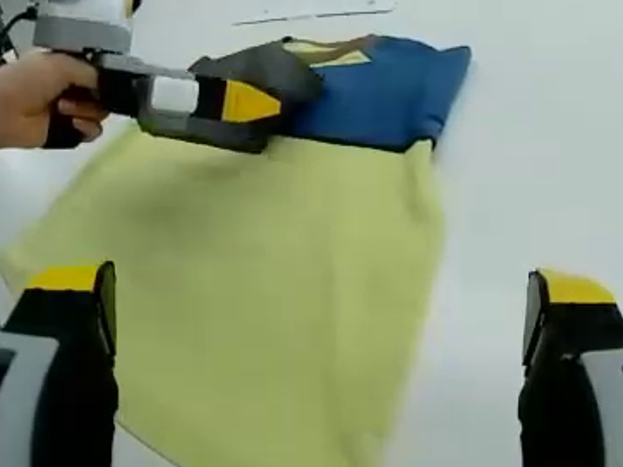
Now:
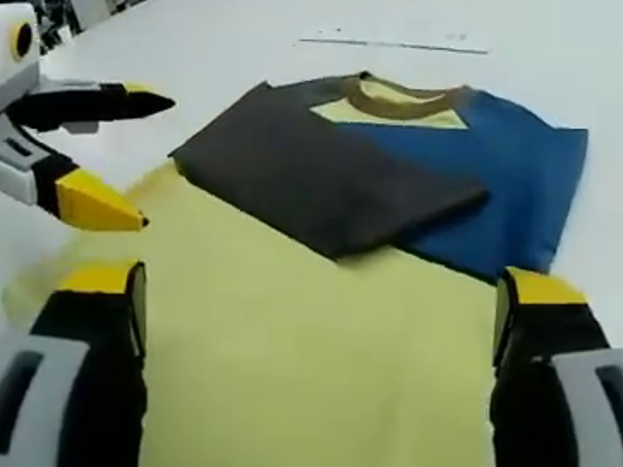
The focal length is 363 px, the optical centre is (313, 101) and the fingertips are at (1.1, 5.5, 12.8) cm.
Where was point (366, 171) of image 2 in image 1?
[289, 102]
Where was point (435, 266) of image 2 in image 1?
[348, 153]
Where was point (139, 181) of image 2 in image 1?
[106, 148]
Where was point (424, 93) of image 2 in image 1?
[336, 44]
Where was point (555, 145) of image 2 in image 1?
[441, 63]
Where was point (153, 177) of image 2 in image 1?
[118, 142]
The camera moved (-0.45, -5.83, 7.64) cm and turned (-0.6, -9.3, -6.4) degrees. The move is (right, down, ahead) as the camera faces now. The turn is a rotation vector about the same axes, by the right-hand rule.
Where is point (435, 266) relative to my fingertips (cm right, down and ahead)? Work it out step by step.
In image 1: (348, 153)
Lens distortion: too large to triangulate
Estimated depth ~ 18.6 cm
Right of the camera ~ 7.0 cm
Down from the camera ~ 9.5 cm
From the fingertips = (right, down, depth) - fingertips = (7.0, 9.5, 18.6) - (1.1, 5.5, 12.8) = (5.9, 4.0, 5.8) cm
Would the fingertips close on that exact spot? no
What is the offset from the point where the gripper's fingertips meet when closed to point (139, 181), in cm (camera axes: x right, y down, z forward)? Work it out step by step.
In image 1: (106, 148)
Lens distortion: too large to triangulate
Estimated depth ~ 31.8 cm
Right of the camera ~ -16.9 cm
Down from the camera ~ 7.7 cm
From the fingertips = (right, down, depth) - fingertips = (-16.9, 7.7, 31.8) - (1.1, 5.5, 12.8) = (-18.0, 2.2, 19.0) cm
Would the fingertips close on that exact spot? no
